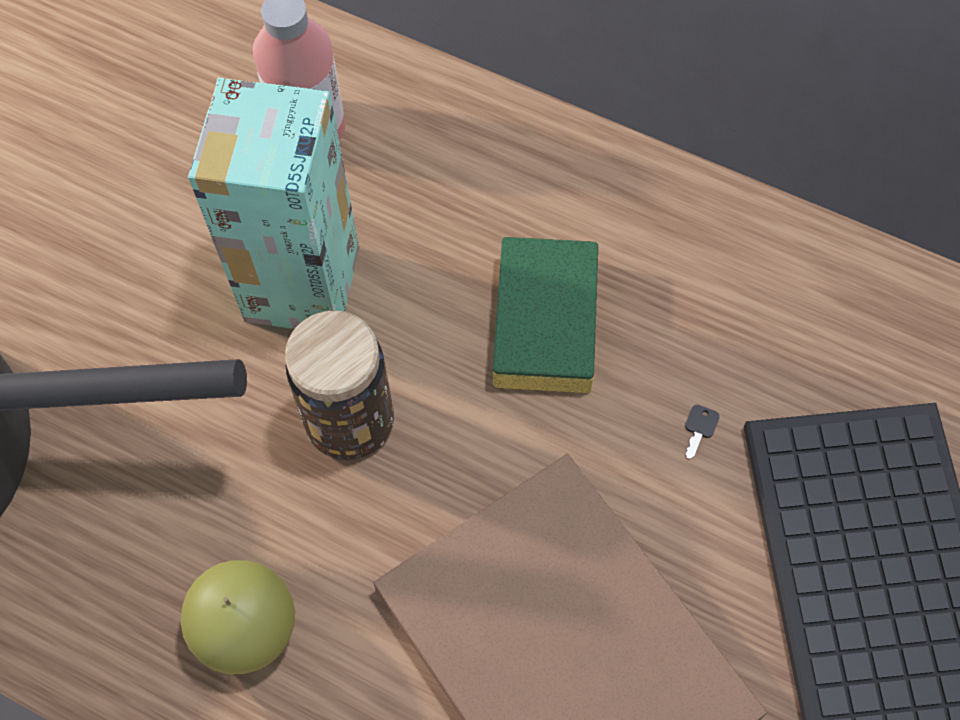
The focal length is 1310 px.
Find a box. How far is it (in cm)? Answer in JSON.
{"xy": [558, 616], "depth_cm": 81.4}
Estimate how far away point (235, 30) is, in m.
1.04
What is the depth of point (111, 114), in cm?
100.5
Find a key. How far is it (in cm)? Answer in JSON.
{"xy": [700, 426], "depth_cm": 88.7}
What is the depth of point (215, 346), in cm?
92.1
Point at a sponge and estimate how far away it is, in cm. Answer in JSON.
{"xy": [546, 315], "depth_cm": 89.4}
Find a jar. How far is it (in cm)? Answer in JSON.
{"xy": [340, 384], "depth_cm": 78.4}
